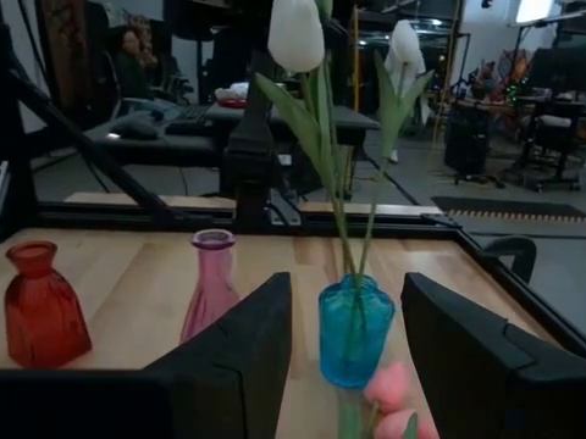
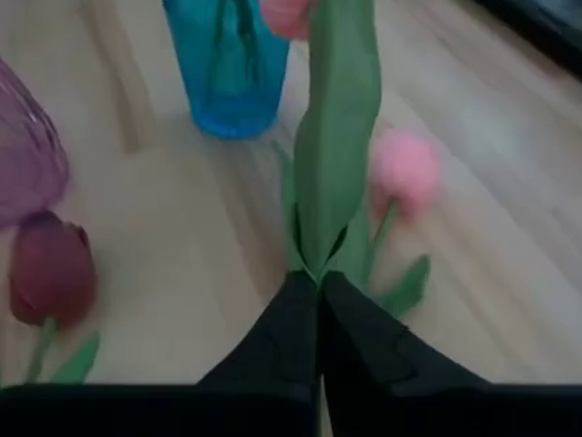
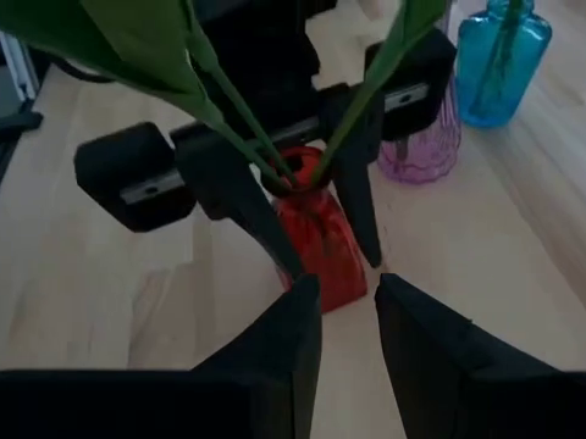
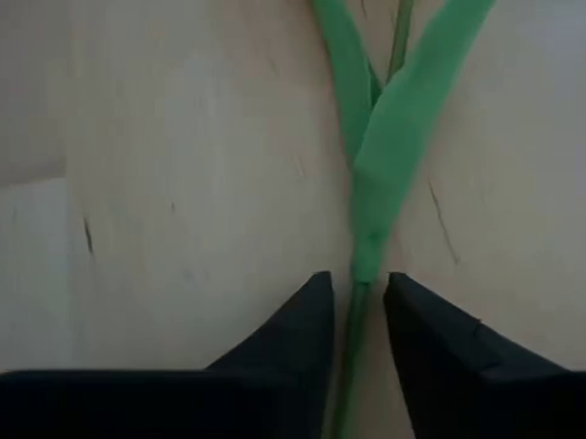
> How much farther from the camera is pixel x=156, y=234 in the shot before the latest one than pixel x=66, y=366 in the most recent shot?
22.4 cm.
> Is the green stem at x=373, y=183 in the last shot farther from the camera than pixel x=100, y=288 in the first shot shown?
No.
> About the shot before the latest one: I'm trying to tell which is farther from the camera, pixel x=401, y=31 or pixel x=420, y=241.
Pixel x=420, y=241.
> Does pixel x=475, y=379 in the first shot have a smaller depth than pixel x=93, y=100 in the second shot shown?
Yes.
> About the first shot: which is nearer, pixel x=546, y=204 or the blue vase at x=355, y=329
The blue vase at x=355, y=329.
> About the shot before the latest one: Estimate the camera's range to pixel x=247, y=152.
Roughly 16.1 cm.
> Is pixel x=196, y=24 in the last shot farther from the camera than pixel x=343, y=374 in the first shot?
No.
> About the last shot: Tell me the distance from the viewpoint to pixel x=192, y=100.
Roughly 12.3 cm.
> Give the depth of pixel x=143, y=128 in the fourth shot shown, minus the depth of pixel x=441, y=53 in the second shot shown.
-22.3 cm.
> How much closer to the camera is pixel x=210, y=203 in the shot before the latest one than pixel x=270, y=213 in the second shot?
4.9 cm.
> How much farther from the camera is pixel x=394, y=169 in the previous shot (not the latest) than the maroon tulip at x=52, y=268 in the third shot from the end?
13.9 cm.
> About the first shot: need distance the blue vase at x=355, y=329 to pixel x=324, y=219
Roughly 38.8 cm.
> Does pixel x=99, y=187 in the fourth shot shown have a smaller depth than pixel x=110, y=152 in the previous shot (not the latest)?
Yes.
